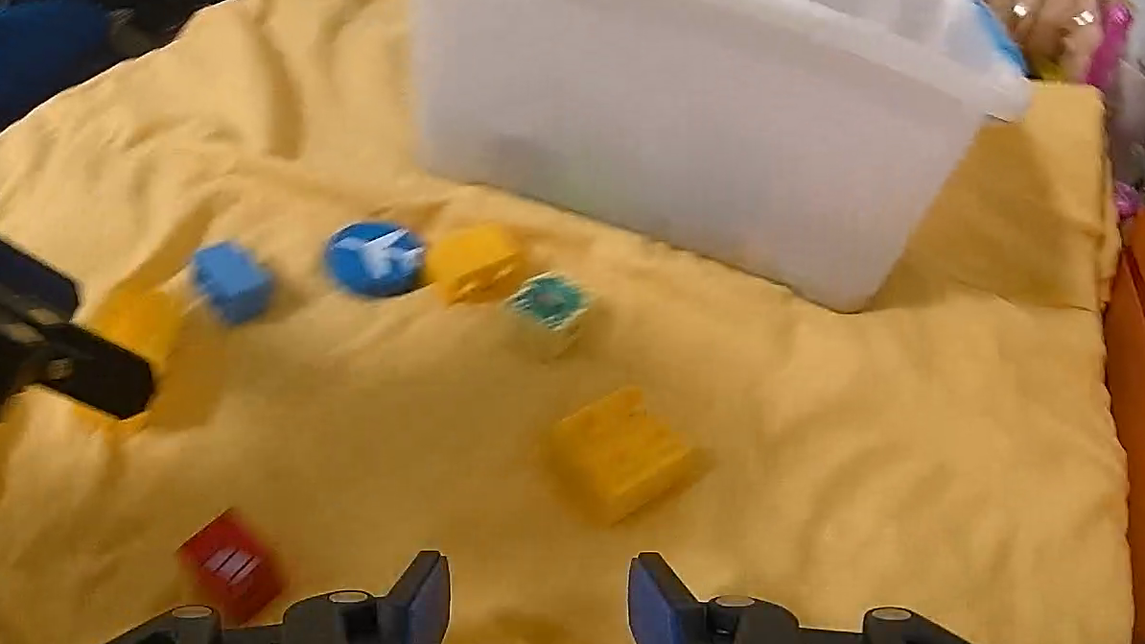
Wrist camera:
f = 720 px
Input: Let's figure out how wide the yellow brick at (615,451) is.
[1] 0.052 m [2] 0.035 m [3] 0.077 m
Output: 2
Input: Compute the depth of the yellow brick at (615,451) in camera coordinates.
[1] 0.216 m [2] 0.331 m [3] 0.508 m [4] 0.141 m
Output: 1
